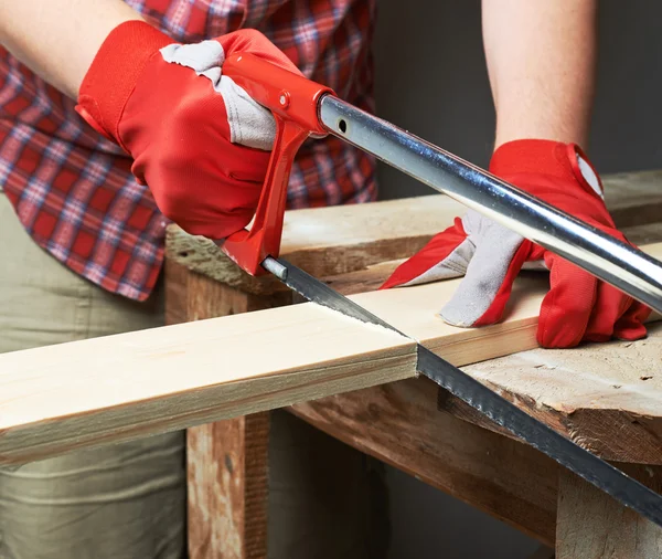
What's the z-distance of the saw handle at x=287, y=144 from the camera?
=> 35.1 in
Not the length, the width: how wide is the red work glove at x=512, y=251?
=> 4.8 in
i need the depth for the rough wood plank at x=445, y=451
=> 38.9 in
